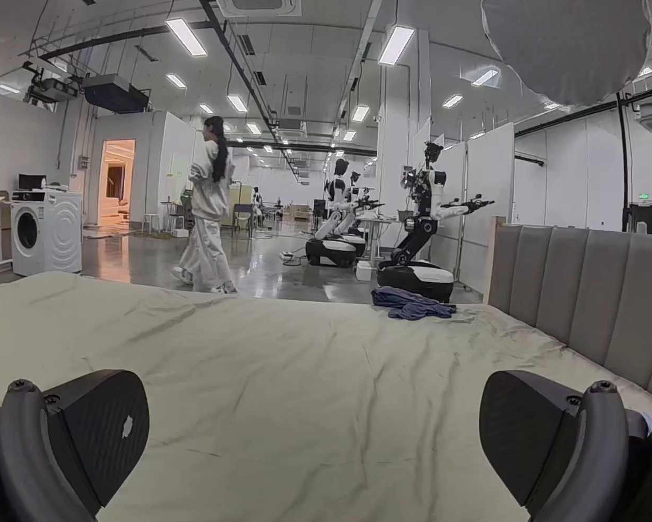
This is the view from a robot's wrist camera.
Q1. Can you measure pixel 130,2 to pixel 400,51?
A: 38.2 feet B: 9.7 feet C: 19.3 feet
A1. C

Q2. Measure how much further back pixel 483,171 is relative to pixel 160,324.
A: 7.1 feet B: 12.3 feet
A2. A

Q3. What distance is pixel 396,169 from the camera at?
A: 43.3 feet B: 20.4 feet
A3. B

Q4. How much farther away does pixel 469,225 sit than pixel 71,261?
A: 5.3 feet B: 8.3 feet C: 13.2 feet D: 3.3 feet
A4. D

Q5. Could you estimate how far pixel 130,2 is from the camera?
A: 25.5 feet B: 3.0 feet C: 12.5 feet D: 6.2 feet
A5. C

